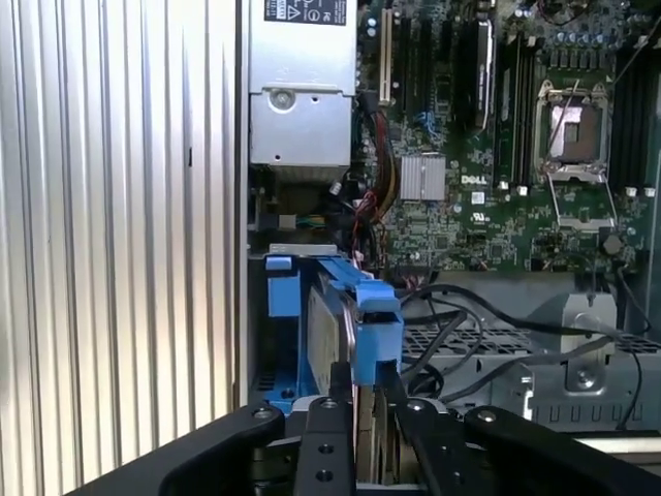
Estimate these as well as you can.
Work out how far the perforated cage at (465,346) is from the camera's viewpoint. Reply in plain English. It's 36.7 cm away.
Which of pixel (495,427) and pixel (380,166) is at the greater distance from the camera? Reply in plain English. Pixel (380,166).
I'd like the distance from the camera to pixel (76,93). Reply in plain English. Close to 39.2 cm.
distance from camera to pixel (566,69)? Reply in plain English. Somewhere near 41.0 cm.
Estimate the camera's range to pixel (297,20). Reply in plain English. About 24.8 cm.
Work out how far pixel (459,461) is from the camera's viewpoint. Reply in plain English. About 8.0 cm.
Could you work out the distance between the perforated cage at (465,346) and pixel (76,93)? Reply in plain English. The distance is about 43.9 cm.
